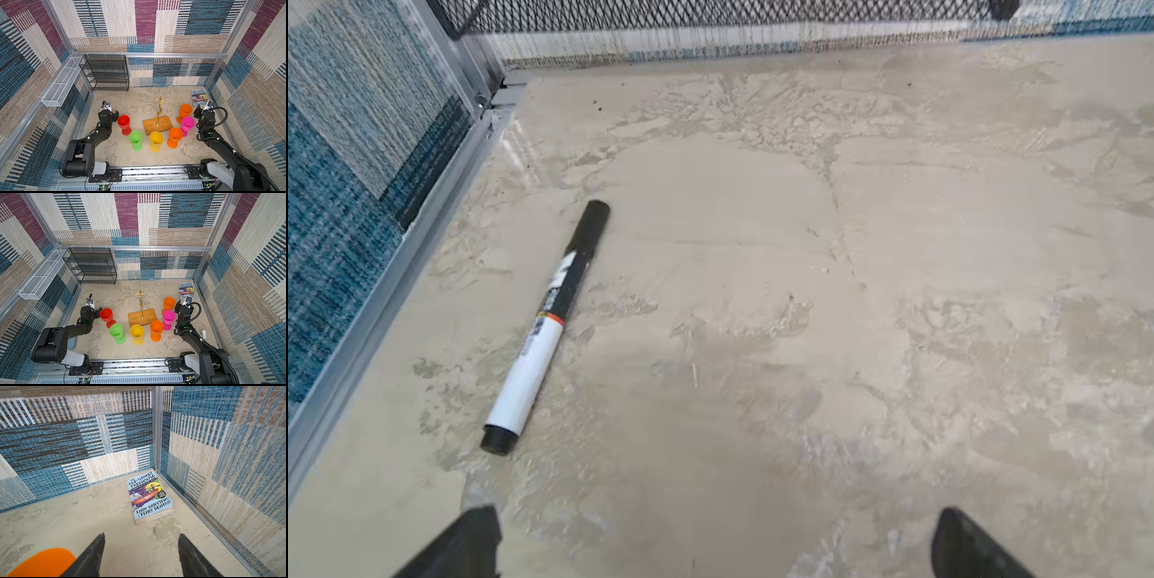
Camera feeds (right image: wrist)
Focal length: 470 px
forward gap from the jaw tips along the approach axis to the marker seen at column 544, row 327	0.142 meters.
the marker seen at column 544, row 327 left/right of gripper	Left.
